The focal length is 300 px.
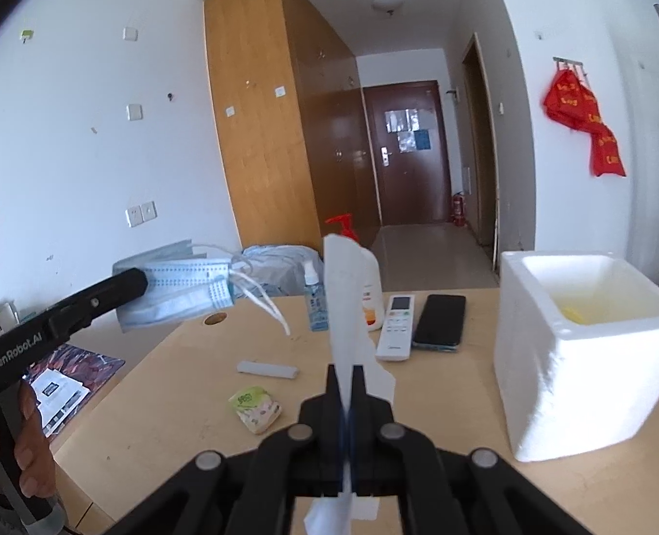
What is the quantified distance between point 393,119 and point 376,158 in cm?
62.1

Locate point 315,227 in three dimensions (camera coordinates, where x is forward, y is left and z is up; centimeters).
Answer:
(182.0, 8.8, 24.8)

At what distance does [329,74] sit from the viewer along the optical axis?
7.158 ft

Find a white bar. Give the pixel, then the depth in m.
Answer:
[267,368], 0.443 m

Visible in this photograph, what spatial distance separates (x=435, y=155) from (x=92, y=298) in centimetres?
416.7

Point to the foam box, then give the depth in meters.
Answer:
[581,348], 0.146 meters

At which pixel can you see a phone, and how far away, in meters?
[440,322], 0.458 meters

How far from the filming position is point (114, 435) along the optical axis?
32.3 cm

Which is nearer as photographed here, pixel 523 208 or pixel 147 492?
pixel 147 492

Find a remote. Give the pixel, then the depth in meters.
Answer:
(396, 328), 0.457 meters

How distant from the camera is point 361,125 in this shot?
3372 millimetres

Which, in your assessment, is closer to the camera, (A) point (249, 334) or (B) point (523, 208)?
(A) point (249, 334)

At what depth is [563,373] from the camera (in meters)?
0.156

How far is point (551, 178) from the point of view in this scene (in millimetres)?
1208

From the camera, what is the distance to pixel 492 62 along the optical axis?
57.09 inches

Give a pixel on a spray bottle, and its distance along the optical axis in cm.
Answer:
(314, 300), 51.3 cm

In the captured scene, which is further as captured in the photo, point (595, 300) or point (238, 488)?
point (595, 300)

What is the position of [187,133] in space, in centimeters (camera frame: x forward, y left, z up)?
(147.2, 83.2, 80.0)

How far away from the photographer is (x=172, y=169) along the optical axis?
1.390 metres

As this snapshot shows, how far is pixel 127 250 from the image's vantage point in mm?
1122

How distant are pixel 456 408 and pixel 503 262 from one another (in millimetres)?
181

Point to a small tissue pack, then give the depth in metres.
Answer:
(255,408), 0.346 metres

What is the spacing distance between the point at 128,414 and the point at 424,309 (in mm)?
555
